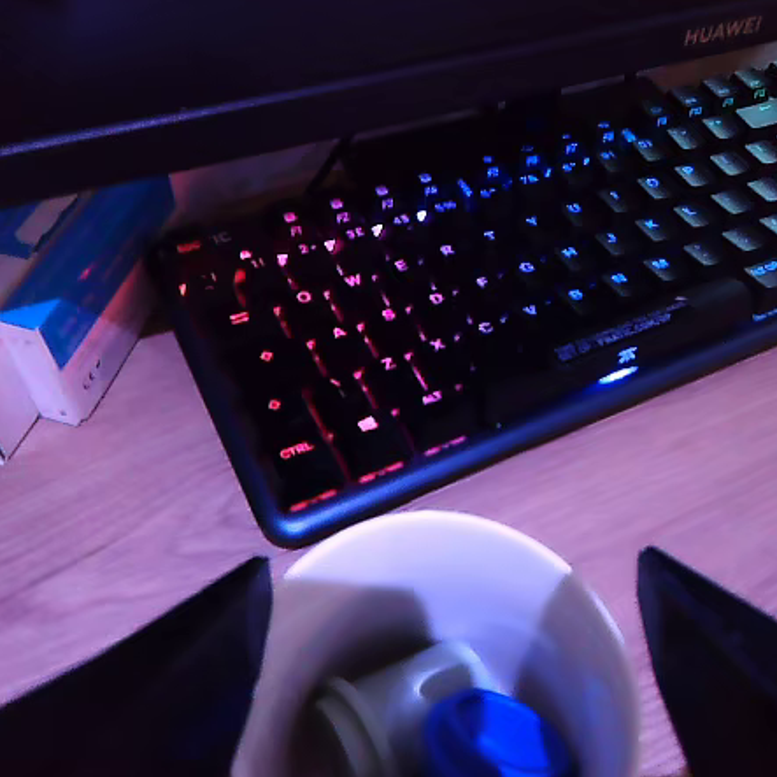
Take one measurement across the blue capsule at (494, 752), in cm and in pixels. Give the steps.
Real size ≈ 3.4 cm
Opposite edges: (423, 752), (570, 752)
Size in the image = 570 - 423 = 147 px
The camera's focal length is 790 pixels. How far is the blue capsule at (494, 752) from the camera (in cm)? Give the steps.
Distance from the camera = focal length × real size / size in the image = 790 × 3.4 / 147 = 18.3 cm
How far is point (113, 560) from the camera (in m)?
0.26
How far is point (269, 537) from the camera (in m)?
0.25
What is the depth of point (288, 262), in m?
0.29
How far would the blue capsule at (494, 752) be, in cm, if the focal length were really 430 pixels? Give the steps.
Distance from the camera = focal length × real size / size in the image = 430 × 3.4 / 147 = 9.9 cm
